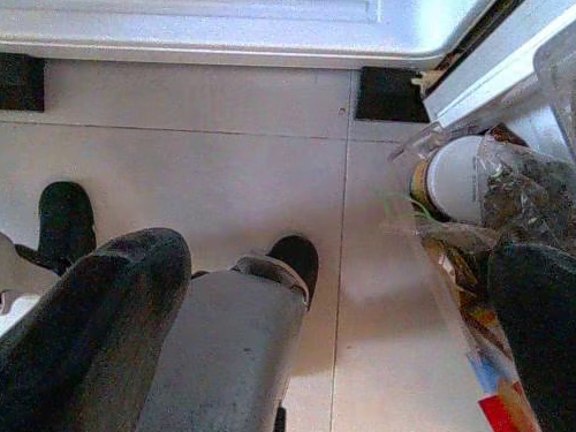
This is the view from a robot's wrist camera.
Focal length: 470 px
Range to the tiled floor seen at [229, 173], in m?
0.637 m
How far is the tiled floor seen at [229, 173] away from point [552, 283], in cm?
57.7 cm
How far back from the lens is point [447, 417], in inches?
24.6 in
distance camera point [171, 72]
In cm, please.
62.3 cm
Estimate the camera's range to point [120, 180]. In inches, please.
25.5 in
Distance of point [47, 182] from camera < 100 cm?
yes
